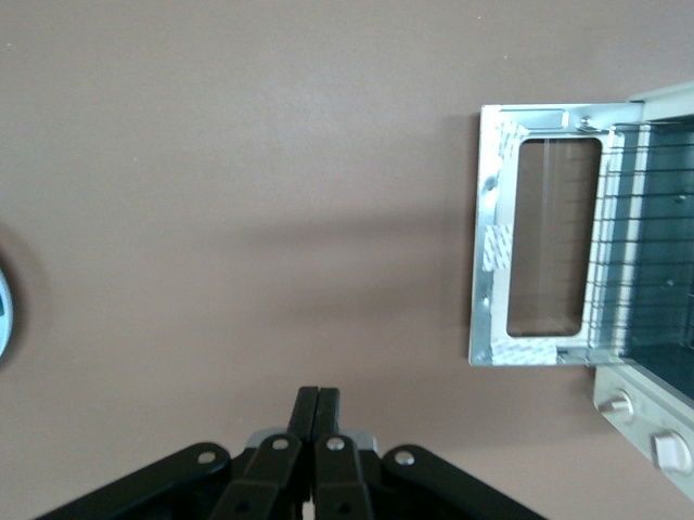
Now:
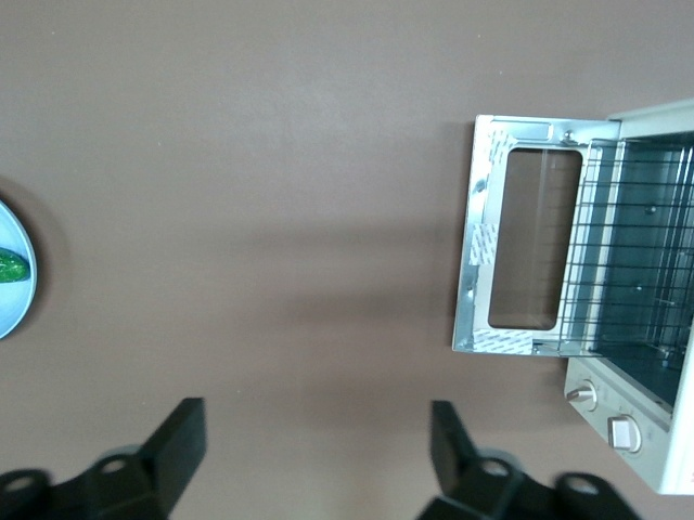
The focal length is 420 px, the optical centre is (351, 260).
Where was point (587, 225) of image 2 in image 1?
[611, 220]
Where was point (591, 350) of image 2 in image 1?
[622, 356]
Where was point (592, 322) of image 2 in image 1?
[621, 325]
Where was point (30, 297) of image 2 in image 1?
[7, 333]
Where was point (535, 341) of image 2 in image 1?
[559, 349]
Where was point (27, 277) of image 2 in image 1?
[2, 314]
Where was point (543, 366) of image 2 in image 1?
[569, 375]
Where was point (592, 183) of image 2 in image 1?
[615, 173]
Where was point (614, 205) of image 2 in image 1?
[639, 196]
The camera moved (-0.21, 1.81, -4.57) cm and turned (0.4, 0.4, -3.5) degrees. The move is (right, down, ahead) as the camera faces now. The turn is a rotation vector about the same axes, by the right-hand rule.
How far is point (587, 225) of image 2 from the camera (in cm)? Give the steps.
Match in image 1: (611, 220)
Lens distortion: small
Corrected for the turn = (611, 220) rotated by (-0.4, -0.4, 3.5) degrees = (609, 239)
Shift in x = 609 - 587 = 22 px
Pixels from centre = 609 - 351 = 258 px
Depth = (focal length * move right - pixels from centre * move ahead) / shift = (420 * (-0.21) - 258 * (-4.57)) / 22 = (-88.2 - (-1179.06)) / 22 = 1090.86 / 22 = 49.6 cm
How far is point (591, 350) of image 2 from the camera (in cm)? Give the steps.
Match in image 1: (622, 356)
Lens distortion: small
Corrected for the turn = (622, 356) rotated by (-0.4, -0.4, 3.5) degrees = (612, 375)
Shift in y = 375 - 350 = 25 px
Pixels from centre = 375 - 260 = 115 px
Depth = (focal length * move down - pixels from centre * move ahead) / shift = (420 * 1.81 - 115 * (-4.57)) / 25 = (760.2 - (-525.55)) / 25 = 1285.75 / 25 = 51.4 cm
